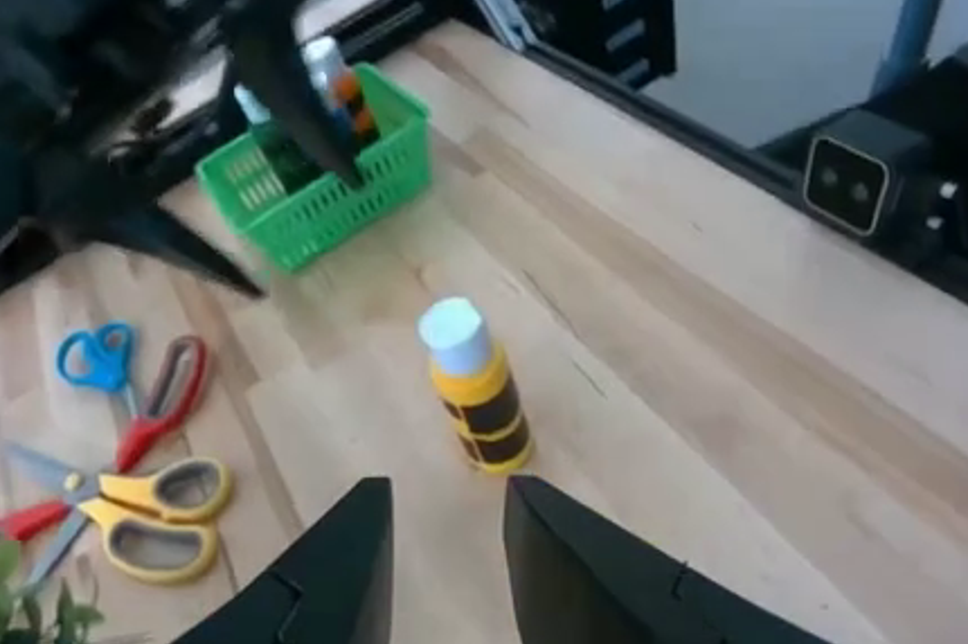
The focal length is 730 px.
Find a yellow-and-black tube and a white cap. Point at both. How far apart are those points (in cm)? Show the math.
Yellow-and-black tube: pixel (471, 372), depth ≈ 30.2 cm
White cap: pixel (451, 323), depth ≈ 29.7 cm
Difference across the image ≈ 2.2 cm
Depth difference = 30.2 - 29.7 = 0.5 cm
Total distance = √(difference across the image² + depth difference²) = √(2.2² + 0.5²) = 2.3 cm
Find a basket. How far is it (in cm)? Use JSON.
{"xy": [296, 224], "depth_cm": 48.8}
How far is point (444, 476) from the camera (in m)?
0.373
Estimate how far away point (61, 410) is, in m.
0.513
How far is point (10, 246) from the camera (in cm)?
25.2
